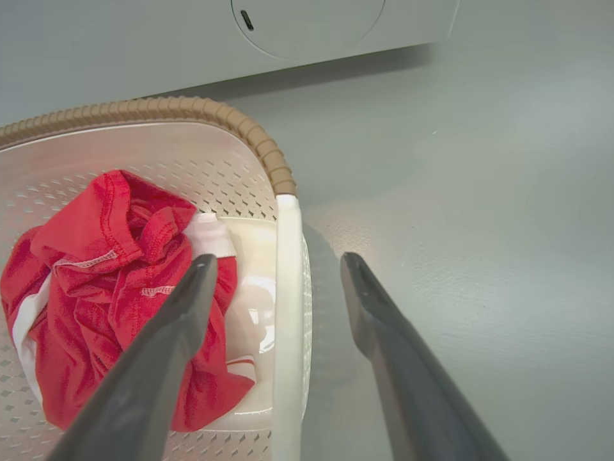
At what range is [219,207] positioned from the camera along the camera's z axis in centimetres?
25.6

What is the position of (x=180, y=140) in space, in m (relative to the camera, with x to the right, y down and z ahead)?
(-0.085, -0.060, 0.210)

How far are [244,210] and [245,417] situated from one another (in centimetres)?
16.4

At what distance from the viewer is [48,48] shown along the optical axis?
25.7 cm

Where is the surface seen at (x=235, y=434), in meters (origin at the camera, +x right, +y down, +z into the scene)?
(-0.053, 0.151, 0.220)

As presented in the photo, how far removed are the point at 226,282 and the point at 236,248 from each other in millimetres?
36

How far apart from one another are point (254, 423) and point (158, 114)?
0.743 ft

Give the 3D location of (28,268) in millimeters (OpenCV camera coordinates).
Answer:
(-212, 28, 222)

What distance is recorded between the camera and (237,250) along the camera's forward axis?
262 millimetres

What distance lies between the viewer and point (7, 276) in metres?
0.220

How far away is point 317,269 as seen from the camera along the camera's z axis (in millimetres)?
264

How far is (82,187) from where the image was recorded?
0.801 ft

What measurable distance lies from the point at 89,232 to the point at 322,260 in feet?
0.557

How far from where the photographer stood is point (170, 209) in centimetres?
22.6

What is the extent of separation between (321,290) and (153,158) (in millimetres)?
163

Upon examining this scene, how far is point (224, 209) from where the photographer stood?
257mm

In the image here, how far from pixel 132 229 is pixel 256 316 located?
113 mm

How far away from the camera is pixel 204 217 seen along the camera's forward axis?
0.249 metres
